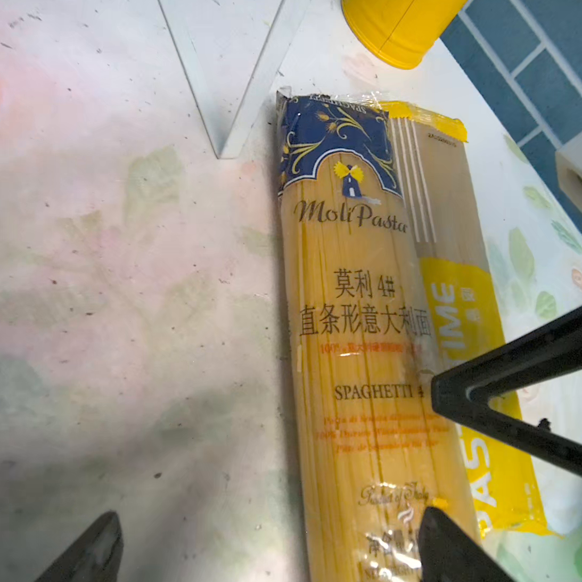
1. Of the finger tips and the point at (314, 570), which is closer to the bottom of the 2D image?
The point at (314, 570)
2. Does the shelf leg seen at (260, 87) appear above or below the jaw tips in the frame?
Above
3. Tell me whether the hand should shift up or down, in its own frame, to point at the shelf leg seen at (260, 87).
Up
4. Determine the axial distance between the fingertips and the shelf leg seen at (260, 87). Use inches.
5.6 in
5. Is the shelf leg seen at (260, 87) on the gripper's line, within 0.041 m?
No
